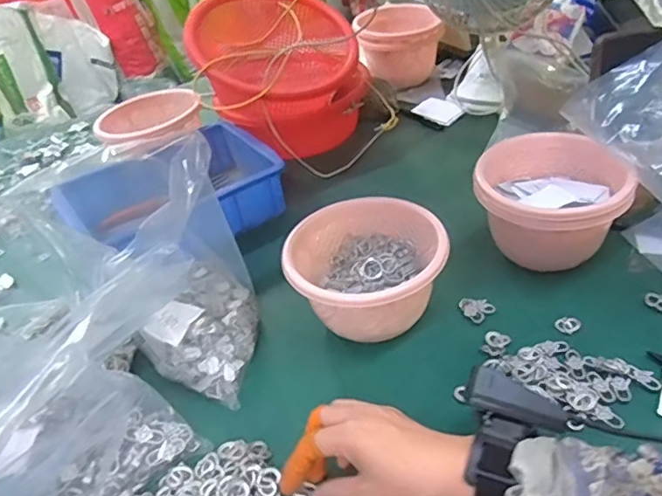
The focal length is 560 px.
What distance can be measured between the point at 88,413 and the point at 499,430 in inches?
12.76

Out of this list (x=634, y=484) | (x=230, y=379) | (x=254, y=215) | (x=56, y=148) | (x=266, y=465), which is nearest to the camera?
(x=634, y=484)

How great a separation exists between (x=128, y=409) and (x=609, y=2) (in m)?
0.88

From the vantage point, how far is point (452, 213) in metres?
0.68

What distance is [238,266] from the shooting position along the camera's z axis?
564 mm

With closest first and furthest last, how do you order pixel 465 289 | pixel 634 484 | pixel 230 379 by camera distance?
pixel 634 484 → pixel 230 379 → pixel 465 289

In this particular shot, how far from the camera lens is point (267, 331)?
0.57 m

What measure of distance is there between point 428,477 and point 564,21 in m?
0.74

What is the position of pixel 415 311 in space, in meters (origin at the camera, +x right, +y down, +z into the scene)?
(0.078, 0.058, 0.508)

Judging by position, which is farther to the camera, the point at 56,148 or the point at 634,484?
the point at 56,148

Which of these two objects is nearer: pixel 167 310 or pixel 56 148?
pixel 167 310

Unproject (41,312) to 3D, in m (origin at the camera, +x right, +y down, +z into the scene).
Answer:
(-0.258, 0.058, 0.521)

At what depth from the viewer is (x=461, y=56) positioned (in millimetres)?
998

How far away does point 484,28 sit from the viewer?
789 mm

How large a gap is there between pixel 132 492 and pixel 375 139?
550mm

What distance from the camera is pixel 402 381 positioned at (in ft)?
1.62

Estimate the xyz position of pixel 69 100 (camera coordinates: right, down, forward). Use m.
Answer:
(-1.170, -0.661, 2.638)

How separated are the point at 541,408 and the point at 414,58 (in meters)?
0.70

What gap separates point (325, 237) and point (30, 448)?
30.8 centimetres

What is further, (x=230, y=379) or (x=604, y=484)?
(x=230, y=379)

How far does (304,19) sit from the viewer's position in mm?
847

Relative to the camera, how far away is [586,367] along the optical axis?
18.60 inches

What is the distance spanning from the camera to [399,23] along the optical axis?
1.01m
